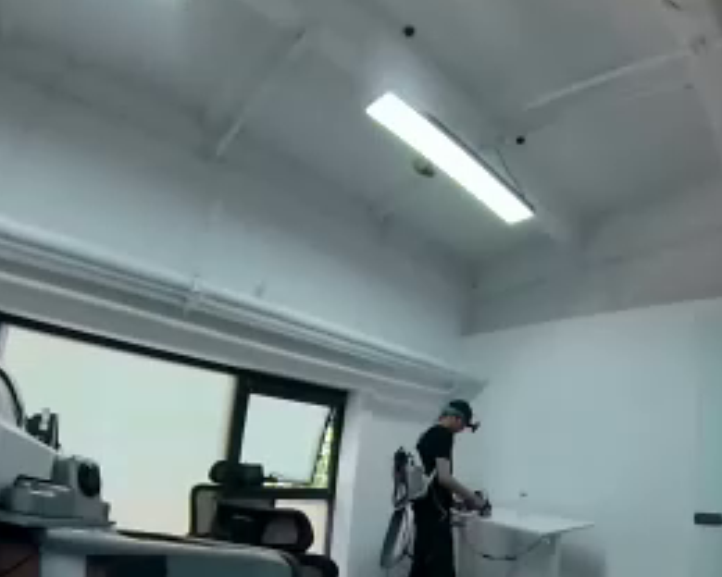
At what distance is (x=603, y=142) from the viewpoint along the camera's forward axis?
2.544 m

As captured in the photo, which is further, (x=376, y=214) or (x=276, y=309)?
(x=376, y=214)

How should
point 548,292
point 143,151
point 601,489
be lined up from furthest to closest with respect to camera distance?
1. point 548,292
2. point 143,151
3. point 601,489

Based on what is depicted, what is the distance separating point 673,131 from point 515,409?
2.384m

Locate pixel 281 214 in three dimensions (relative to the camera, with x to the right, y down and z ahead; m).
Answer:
(-0.561, -0.523, 3.151)

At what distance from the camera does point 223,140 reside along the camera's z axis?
271.8cm

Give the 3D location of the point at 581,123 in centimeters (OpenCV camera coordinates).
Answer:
(132.6, -112.0, 246.8)

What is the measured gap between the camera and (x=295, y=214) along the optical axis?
3.219 metres

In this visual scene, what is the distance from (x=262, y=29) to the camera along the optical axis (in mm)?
2278

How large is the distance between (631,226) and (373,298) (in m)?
2.162

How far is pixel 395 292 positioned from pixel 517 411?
143.5 cm

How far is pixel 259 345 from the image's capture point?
2.924m

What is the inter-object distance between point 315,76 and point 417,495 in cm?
259.4

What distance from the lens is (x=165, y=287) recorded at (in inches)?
89.42

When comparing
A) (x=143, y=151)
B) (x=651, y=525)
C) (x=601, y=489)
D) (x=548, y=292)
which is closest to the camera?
(x=651, y=525)

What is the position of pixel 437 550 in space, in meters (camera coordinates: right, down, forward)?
(0.412, 1.609, 2.244)

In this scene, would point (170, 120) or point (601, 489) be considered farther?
point (170, 120)

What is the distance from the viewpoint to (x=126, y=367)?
272.2 centimetres

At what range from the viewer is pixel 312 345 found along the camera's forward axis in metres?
3.166

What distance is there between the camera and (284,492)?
9.983ft

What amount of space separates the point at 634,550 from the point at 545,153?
2.790 metres

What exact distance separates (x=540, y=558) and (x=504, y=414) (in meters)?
1.230

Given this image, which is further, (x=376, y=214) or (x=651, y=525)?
(x=376, y=214)
